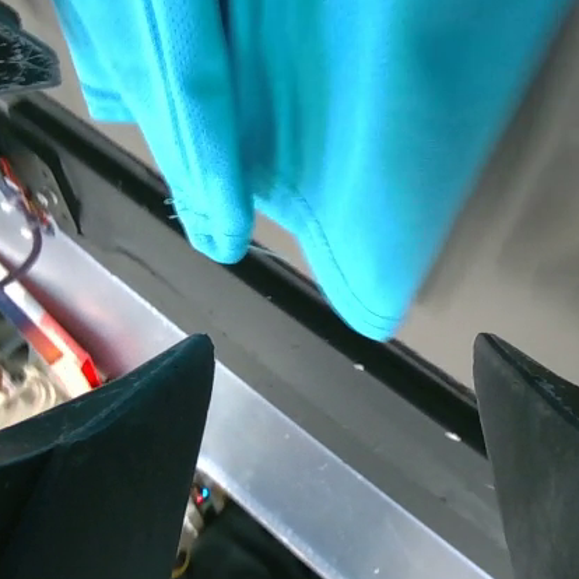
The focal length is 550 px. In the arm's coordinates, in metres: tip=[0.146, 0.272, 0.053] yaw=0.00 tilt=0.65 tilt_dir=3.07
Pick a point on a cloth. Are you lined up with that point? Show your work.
Cloth: pixel (326, 81)
Spot straight below the gripper: (396, 286)
Gap right in the image ≈ -0.028 m
Gap up in the image ≈ 0.055 m
Image right, in the arm's axes = (cos(yaw), sin(yaw)) = (cos(0.00), sin(0.00)) = (1.000, 0.000)
Image up, in the arm's axes = (-sin(yaw), cos(yaw)) = (0.000, 1.000)
Move = gap right × image right + gap up × image up = -0.028 × (1.000, 0.000) + 0.055 × (0.000, 1.000) = (-0.028, 0.055) m
Goal = tip + move = (0.146, 0.272) + (-0.028, 0.055) = (0.118, 0.327) m
Distance to move = √((-0.028)² + 0.055²) = 0.062 m
Lined up (within 0.02 m)? 0.062 ≥ 0.02, so no
